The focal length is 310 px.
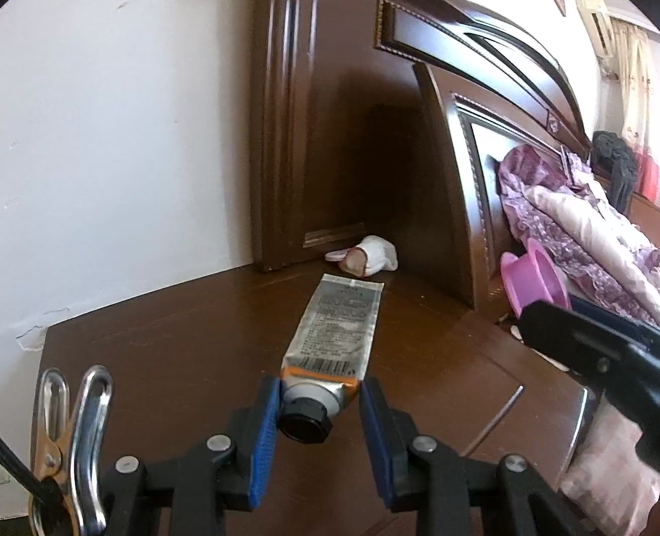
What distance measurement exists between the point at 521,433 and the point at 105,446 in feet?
1.011

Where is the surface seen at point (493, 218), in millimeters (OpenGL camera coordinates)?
(218, 72, -368)

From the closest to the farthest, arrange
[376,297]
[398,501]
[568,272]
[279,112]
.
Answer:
[398,501] < [376,297] < [279,112] < [568,272]

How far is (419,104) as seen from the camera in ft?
1.077

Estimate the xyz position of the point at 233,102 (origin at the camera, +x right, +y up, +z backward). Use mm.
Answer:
(-106, 191, -301)

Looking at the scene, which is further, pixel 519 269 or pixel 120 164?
pixel 120 164

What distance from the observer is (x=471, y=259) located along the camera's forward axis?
0.334 m

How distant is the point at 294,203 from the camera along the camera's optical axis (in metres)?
0.365

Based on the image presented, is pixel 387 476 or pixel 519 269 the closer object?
pixel 387 476

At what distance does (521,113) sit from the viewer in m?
0.494

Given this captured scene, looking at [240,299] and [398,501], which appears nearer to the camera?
[398,501]

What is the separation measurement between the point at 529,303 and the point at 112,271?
376 mm

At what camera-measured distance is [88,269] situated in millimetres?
268

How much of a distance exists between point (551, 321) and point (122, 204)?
0.363 metres

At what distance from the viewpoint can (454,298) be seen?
355mm

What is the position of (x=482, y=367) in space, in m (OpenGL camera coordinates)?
(0.140, -0.087, -0.244)

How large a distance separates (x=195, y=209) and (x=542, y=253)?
1.097ft

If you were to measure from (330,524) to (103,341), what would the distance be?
0.267 meters

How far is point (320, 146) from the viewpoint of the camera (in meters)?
0.361

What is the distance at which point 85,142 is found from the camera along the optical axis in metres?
0.219

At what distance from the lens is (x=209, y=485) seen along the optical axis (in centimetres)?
5.5

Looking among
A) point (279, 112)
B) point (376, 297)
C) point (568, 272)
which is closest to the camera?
point (376, 297)

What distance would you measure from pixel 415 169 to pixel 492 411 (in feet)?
0.937
